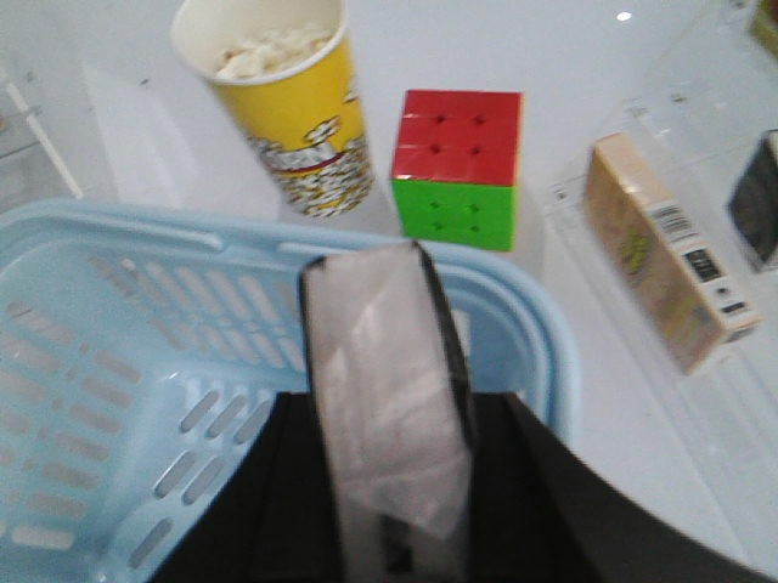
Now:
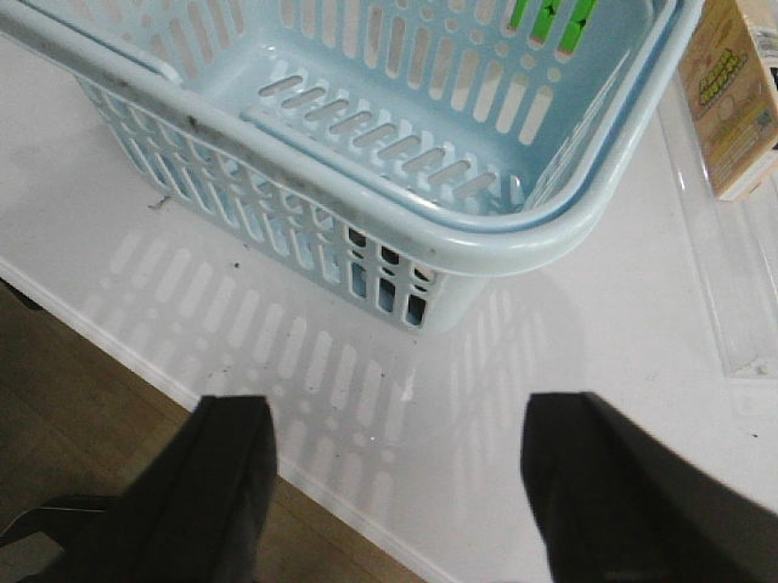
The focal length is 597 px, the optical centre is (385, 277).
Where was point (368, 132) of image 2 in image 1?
hidden
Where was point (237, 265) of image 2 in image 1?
out of view
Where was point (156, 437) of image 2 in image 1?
out of view
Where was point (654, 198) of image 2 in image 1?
[620, 397]
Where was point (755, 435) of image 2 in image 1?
out of view
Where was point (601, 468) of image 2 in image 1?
on the gripper
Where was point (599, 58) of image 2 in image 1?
[495, 366]
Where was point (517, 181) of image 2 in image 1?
hidden
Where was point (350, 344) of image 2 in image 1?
out of view
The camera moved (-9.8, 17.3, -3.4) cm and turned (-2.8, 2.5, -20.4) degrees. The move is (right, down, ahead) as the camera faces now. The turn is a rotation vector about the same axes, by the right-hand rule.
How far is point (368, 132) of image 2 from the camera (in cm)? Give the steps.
Same point in image 1: hidden, so can't triangulate
Depth: about 46.4 cm
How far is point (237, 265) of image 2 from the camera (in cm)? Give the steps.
Same point in image 1: out of view, so can't triangulate
Depth: about 41.4 cm
